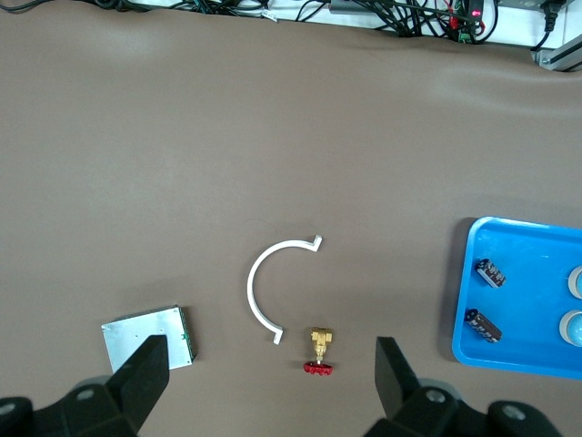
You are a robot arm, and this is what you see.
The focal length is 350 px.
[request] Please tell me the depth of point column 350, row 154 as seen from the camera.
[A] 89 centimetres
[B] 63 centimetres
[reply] B
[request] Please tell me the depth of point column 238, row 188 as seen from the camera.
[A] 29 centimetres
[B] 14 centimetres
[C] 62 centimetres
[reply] C
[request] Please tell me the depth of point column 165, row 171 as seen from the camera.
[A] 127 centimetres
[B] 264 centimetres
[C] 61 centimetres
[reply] C
